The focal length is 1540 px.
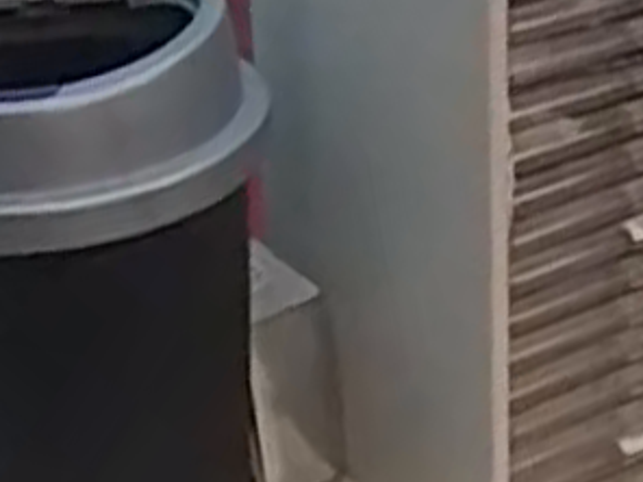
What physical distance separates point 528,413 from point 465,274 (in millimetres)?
154

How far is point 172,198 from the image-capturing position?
3.879 ft

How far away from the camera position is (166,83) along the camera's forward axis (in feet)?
3.966

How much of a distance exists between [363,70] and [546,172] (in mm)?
188

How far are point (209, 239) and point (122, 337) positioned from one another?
14.3 cm

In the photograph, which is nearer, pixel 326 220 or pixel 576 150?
pixel 576 150

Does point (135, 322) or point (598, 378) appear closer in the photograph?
point (135, 322)

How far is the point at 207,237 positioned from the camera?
1203 millimetres

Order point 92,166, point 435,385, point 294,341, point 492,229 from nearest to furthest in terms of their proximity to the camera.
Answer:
point 92,166 < point 492,229 < point 435,385 < point 294,341

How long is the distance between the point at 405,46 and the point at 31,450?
483 mm

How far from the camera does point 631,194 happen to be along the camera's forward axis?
139.1 centimetres

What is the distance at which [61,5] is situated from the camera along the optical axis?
1.333 meters

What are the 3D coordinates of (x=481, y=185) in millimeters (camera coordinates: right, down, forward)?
(135, -47, 1304)

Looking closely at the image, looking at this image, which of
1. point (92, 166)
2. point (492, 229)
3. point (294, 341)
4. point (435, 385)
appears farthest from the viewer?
point (294, 341)

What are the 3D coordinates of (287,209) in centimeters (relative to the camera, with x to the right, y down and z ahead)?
(-3.4, -3.2, 155.0)

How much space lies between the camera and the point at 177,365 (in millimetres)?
1289

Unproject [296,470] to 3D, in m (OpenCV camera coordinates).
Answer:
(-0.027, 0.247, 1.699)

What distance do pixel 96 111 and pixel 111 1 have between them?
18.2 cm

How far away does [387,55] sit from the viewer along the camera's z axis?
1.332 meters

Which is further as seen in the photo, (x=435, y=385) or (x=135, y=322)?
(x=435, y=385)

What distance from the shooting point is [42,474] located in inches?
54.35

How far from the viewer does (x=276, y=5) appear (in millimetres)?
1452

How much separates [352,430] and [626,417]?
0.282 metres
